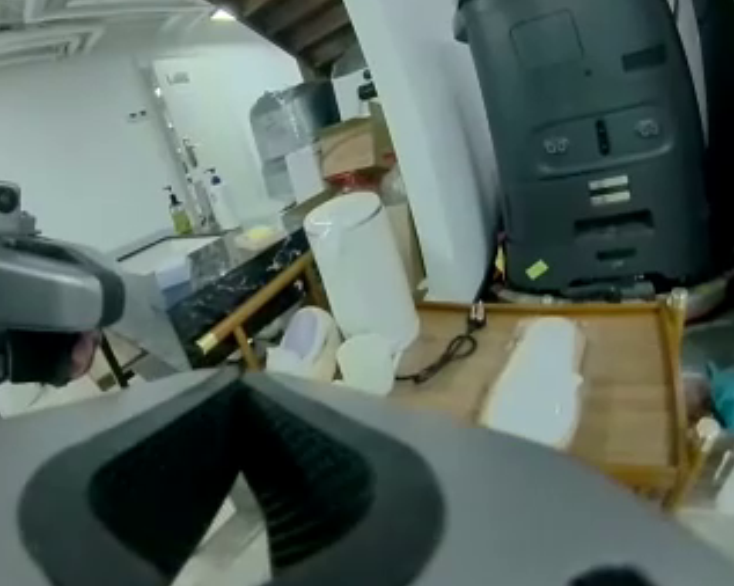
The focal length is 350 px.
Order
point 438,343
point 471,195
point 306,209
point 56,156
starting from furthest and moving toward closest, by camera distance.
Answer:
point 56,156 > point 306,209 > point 471,195 > point 438,343

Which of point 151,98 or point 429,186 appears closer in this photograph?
point 429,186

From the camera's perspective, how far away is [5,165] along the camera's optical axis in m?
1.650

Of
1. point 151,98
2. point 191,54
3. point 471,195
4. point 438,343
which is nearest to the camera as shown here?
point 438,343

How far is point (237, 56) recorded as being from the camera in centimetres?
326.9

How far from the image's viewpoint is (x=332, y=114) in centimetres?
200.1

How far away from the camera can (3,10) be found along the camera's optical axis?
1107mm

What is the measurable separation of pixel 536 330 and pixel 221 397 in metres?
0.551

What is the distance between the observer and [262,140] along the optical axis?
2054 mm

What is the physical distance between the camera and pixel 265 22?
2130 mm

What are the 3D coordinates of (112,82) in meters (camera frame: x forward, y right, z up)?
(2.232, -2.265, 1.897)

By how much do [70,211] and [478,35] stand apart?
120.59 inches

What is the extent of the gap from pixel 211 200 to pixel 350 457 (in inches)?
41.21

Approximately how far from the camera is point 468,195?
1.164 metres

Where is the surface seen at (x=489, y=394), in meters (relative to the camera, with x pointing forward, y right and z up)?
(0.473, 0.158, -0.131)

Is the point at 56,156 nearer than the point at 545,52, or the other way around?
the point at 545,52

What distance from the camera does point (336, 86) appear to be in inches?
63.52

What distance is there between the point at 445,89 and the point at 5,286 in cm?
121.2

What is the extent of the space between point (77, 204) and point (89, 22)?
1.635 metres

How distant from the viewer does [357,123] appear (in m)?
1.452

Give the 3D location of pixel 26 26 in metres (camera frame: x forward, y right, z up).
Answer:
(1.322, -2.540, 2.005)

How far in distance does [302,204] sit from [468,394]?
1.175 meters

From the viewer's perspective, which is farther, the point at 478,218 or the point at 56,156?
the point at 56,156
